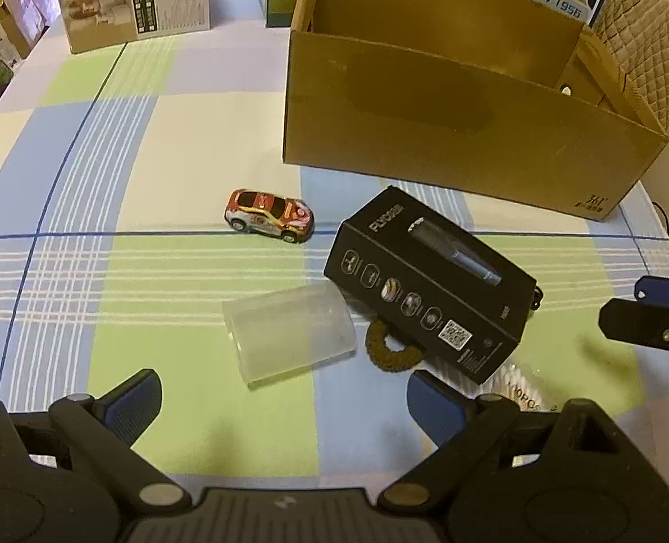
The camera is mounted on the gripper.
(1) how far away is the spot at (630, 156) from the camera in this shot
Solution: 0.291 meters
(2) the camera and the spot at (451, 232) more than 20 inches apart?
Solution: no
